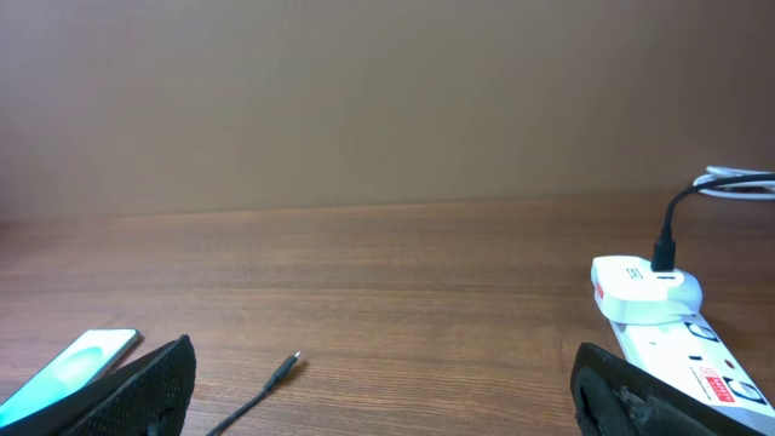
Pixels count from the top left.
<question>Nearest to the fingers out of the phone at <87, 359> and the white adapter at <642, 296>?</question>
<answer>The white adapter.</answer>
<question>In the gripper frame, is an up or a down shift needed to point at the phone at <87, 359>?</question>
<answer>Down.</answer>
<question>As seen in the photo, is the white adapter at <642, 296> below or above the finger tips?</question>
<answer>Above.</answer>
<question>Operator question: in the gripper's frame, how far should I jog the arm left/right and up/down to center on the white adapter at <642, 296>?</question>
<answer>Right 19.5 cm / down 10.6 cm.</answer>
